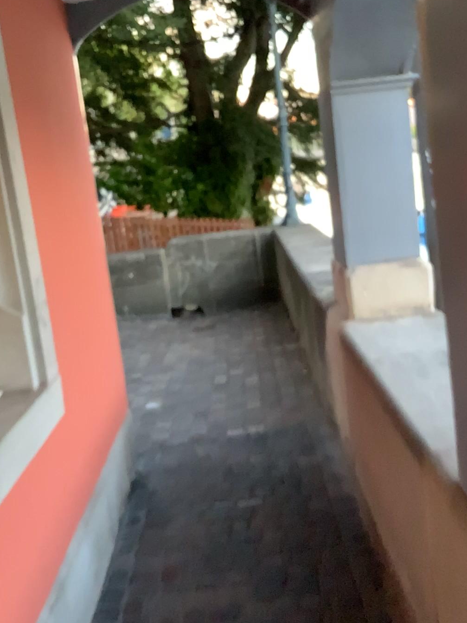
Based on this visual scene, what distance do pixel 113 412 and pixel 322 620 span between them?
1.45 m

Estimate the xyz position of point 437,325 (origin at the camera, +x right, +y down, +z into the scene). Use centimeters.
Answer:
(80, 5, 300)

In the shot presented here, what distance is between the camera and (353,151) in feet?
9.82

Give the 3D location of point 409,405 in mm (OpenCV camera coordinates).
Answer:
(480, 256, 2085)

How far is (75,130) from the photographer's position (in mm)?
2871

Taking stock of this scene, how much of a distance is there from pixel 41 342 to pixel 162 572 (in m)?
0.95

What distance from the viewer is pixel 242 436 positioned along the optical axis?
396 centimetres

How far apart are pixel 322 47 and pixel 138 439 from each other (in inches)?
89.2

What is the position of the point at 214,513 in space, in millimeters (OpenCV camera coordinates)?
(-78, 827, 3114)

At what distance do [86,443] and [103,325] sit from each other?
0.68 meters

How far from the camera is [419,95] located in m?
1.43

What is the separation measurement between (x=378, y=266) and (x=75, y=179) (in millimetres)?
1263

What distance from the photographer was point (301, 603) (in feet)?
8.01

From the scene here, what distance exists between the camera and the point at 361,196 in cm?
302

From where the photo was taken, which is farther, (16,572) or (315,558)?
(315,558)

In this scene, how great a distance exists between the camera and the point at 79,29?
3.12 m

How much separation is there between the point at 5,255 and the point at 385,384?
47.4 inches

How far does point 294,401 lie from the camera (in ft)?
14.6

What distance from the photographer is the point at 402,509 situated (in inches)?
79.7
